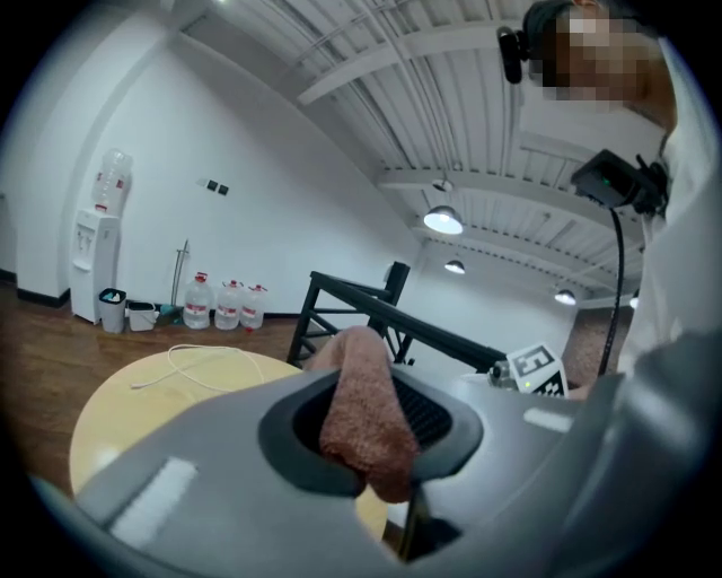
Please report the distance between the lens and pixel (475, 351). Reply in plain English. Roughly 0.44 metres from the viewpoint.
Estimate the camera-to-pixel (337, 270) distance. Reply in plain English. 2.54 metres.
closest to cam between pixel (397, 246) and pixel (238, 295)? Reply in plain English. I'd say pixel (238, 295).
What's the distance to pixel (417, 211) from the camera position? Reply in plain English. Depth: 3.44 metres.
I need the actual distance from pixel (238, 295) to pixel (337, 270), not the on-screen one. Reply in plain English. It comes to 1.40 metres.
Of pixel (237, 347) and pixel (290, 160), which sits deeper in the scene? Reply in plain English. The more distant is pixel (290, 160).
